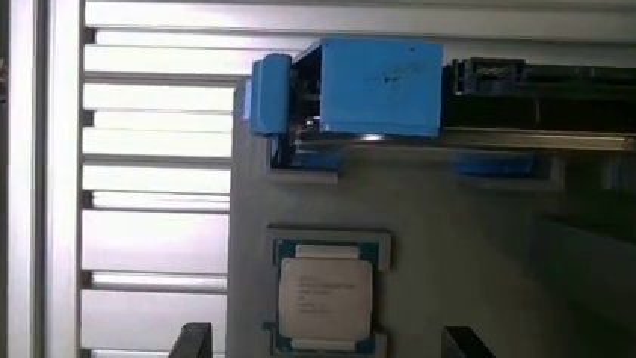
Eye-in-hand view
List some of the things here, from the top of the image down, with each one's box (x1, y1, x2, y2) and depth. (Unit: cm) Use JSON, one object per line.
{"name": "blue plastic bracket", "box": [320, 38, 443, 137], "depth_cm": 12.8}
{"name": "blue plastic bracket", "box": [243, 54, 292, 136], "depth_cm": 12.3}
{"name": "blue plastic bracket", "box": [452, 154, 536, 178], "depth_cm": 27.3}

